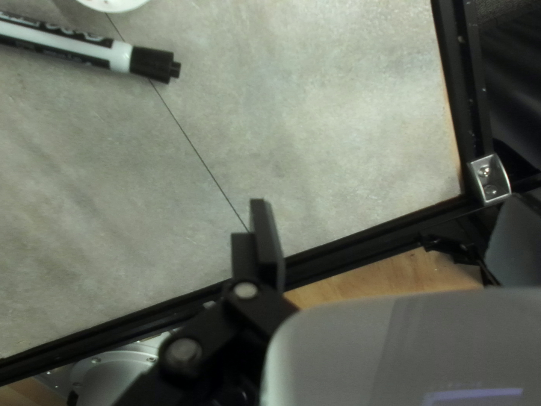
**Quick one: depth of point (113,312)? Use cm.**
around 34.9 cm

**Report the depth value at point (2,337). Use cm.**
around 35.2 cm

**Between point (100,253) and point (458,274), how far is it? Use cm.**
around 30.0 cm

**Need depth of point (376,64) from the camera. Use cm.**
around 24.7 cm

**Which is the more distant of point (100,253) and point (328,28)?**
point (100,253)

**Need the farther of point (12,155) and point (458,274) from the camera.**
point (458,274)

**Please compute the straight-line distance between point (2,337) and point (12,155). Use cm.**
around 20.3 cm

